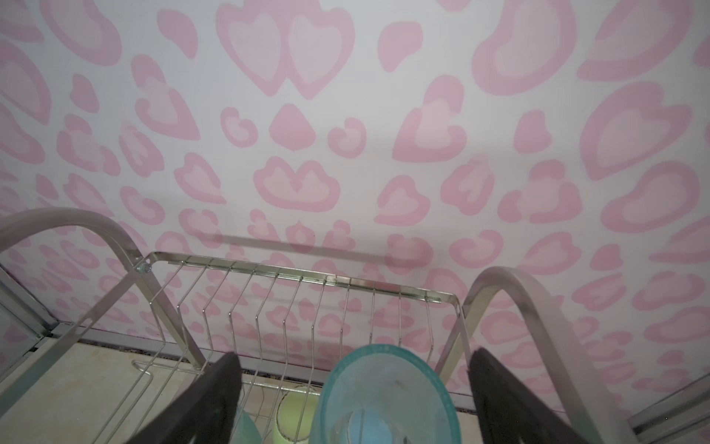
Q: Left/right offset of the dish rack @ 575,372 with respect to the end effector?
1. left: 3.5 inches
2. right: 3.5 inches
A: 2
